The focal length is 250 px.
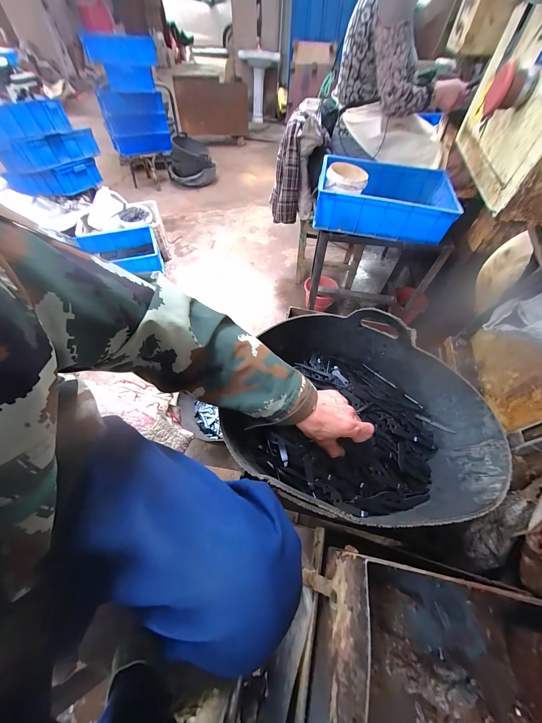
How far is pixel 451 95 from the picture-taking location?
3.316 feet

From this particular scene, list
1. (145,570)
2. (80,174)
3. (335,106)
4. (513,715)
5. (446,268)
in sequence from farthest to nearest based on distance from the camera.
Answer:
(80,174)
(446,268)
(335,106)
(513,715)
(145,570)

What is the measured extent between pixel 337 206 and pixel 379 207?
0.15m

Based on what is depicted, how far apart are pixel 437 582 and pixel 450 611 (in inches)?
1.32

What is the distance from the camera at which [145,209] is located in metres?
1.97

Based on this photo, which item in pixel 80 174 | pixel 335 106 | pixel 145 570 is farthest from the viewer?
pixel 80 174

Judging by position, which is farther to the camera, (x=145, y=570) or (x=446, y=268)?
(x=446, y=268)

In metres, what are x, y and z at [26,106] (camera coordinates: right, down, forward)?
(-1.623, -1.692, 1.668)

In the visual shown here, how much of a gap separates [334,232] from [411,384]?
2.568ft

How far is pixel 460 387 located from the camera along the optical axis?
0.45 metres

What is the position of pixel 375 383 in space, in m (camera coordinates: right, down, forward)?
(0.226, 0.047, 0.542)

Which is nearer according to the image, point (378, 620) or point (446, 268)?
point (378, 620)

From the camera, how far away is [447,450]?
45.2 cm

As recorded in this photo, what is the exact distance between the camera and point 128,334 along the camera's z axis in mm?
254

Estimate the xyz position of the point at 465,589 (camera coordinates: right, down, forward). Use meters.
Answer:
(0.285, 0.333, 0.367)

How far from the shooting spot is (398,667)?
0.31 metres

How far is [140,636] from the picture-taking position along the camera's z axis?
469 mm

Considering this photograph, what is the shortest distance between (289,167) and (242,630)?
154.7 cm

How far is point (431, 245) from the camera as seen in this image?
101.6cm

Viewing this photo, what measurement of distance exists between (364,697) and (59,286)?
1.328ft

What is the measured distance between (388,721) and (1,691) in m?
0.40

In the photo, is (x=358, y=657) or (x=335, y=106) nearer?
(x=358, y=657)

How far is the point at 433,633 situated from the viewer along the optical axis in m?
0.34
